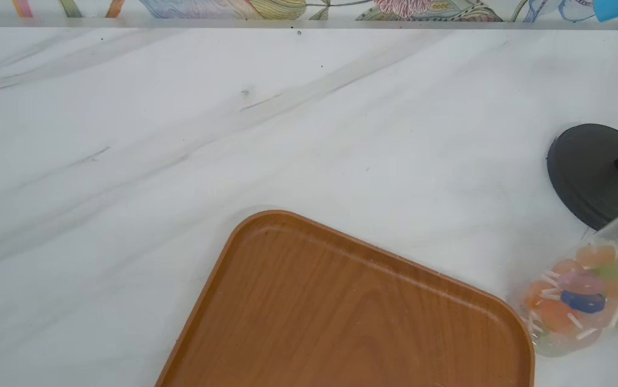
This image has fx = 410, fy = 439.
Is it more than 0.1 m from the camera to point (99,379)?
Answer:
yep
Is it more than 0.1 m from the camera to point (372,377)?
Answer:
yep
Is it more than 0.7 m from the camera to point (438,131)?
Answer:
nope
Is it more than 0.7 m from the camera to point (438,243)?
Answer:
nope
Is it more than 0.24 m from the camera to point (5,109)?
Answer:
yep
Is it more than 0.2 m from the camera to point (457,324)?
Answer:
yep
